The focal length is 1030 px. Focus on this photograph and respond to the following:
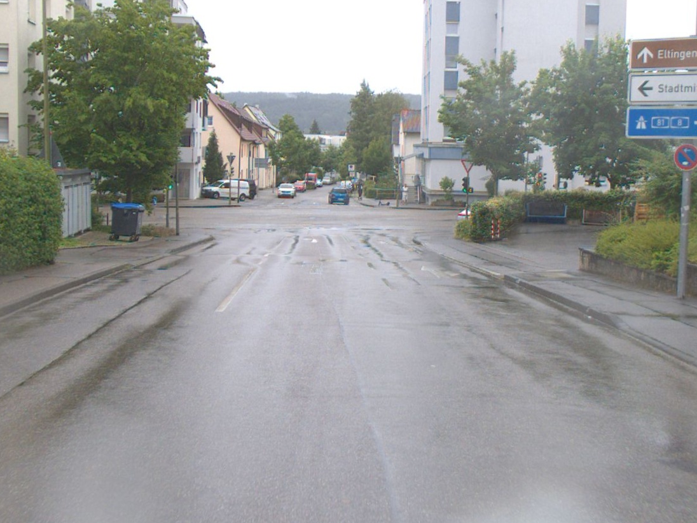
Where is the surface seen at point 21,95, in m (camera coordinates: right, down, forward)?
(-13.54, -6.55, 42.40)

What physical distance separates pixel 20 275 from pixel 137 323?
24.1 feet

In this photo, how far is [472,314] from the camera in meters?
15.3

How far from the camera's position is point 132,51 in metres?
41.8

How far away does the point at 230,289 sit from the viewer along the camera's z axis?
59.8ft

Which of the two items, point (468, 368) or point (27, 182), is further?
point (27, 182)

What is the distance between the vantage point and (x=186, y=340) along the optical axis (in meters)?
11.6

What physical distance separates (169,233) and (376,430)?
1529 inches

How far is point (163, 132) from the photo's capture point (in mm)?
42318

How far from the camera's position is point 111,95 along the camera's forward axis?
4035cm

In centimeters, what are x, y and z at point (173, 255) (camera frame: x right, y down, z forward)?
(-514, -17, 3021)

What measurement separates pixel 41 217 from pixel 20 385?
13631 millimetres

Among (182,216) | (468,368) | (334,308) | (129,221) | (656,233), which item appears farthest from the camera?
(182,216)

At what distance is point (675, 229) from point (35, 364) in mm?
14089

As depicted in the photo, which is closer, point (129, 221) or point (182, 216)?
point (129, 221)

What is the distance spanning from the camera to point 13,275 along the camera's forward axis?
19.6 m

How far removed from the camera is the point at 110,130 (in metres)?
42.5

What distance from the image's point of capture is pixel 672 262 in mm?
19192

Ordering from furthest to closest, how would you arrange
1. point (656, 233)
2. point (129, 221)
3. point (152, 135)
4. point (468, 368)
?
point (152, 135) → point (129, 221) → point (656, 233) → point (468, 368)

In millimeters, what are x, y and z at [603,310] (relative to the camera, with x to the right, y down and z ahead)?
(3905, 707, 15774)

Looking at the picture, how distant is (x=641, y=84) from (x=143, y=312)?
890 centimetres

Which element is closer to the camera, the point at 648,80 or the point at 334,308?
the point at 334,308

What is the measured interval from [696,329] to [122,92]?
107 ft
